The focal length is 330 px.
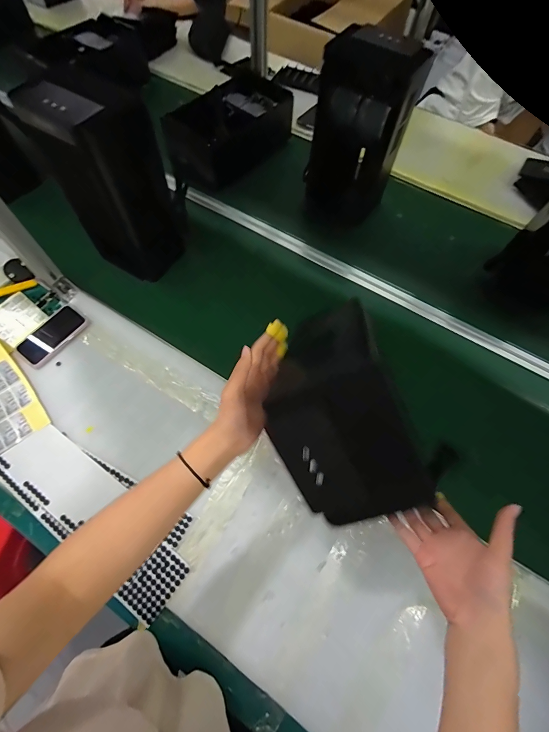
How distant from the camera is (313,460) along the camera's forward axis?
1.202ft

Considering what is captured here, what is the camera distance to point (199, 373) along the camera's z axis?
0.688 m

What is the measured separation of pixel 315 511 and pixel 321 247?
0.829 m

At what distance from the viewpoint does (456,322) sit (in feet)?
2.959

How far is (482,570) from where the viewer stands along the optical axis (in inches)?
13.08

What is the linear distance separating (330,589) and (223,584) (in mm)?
182

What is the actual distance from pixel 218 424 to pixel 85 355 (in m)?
0.501

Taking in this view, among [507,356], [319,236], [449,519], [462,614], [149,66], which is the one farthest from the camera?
[149,66]

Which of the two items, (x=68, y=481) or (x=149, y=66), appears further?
(x=149, y=66)

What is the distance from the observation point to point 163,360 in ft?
2.277

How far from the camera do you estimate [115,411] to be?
661mm

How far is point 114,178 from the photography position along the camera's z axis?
0.620 meters

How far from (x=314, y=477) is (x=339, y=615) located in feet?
1.094

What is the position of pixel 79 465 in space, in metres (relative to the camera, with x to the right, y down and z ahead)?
(-0.375, 0.191, 0.628)

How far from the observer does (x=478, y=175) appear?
103.1 centimetres

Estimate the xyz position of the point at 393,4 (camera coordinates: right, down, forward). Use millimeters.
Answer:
(500, -1516, 1367)

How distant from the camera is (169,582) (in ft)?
1.817

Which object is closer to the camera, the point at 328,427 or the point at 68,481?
the point at 328,427

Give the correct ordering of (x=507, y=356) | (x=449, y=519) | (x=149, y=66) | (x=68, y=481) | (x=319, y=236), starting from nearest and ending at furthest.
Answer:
(x=449, y=519), (x=68, y=481), (x=507, y=356), (x=319, y=236), (x=149, y=66)

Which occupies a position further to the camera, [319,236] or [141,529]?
[319,236]

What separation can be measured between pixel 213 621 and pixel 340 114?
1.040 m

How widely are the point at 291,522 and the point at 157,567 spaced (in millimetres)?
242

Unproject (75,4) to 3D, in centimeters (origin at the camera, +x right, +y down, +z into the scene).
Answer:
(-86.7, -157.5, 142.1)
